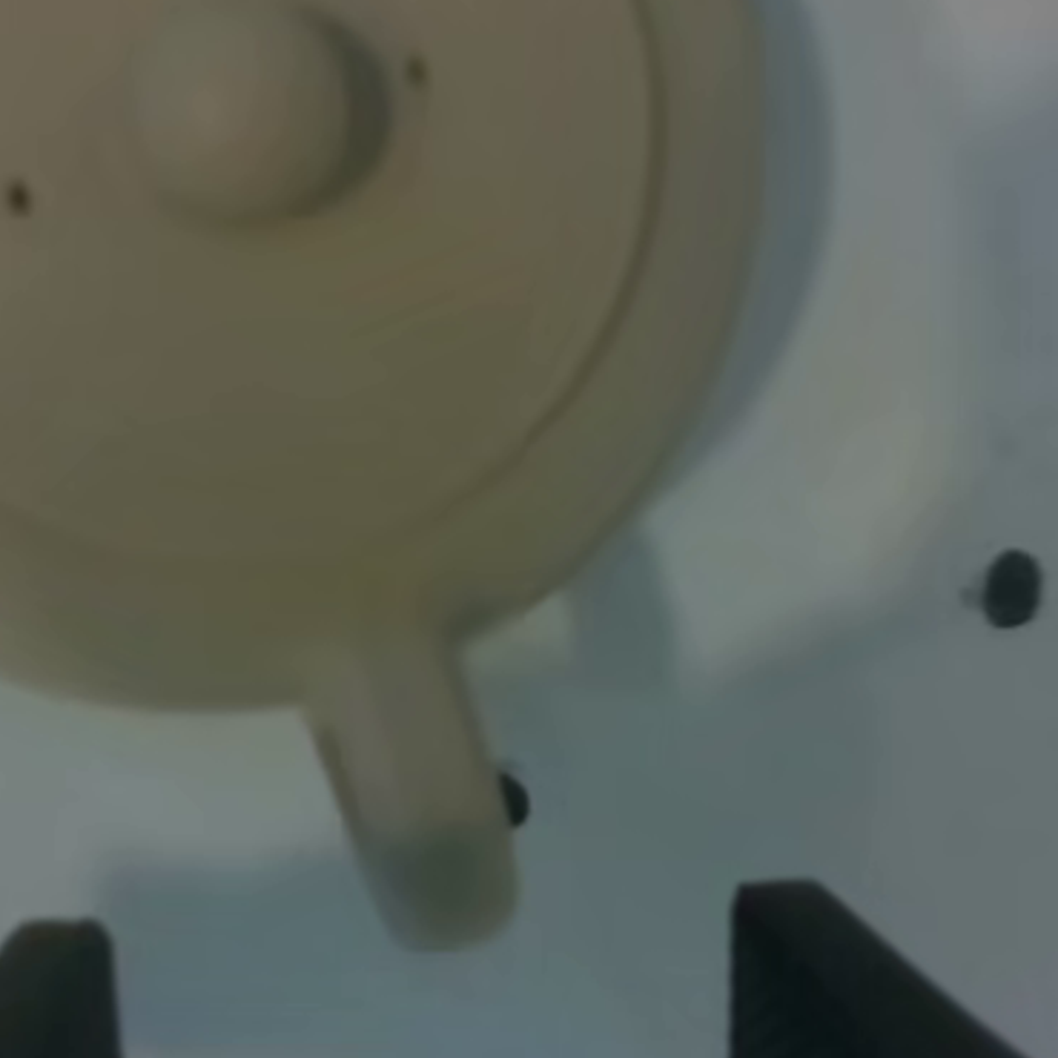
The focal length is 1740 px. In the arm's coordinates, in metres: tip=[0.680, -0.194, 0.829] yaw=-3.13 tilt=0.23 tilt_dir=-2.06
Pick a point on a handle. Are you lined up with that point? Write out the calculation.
Handle: pixel (414, 812)
Spot straight below the gripper: (355, 902)
Offset right in the picture: about 0.004 m
Offset up in the picture: about 0.007 m
Picture right, in the arm's axes = (cos(yaw), sin(yaw)) = (cos(-3.13), sin(-3.13)) = (-1.000, -0.012)
Picture up, in the arm's axes = (-sin(yaw), cos(yaw)) = (0.012, -1.000)
Move = offset right * picture right + offset up * picture up = 0.004 * (-1.000, -0.012) + 0.007 * (0.012, -1.000) = (-0.004, -0.007) m
Goal = tip + move = (0.680, -0.194) + (-0.004, -0.007) = (0.676, -0.201) m
Length of the move = sqrt((-0.004)^2 + (-0.007)^2) = 0.008 m
Lined up (within 0.02 m)? 0.008 < 0.02, so yes
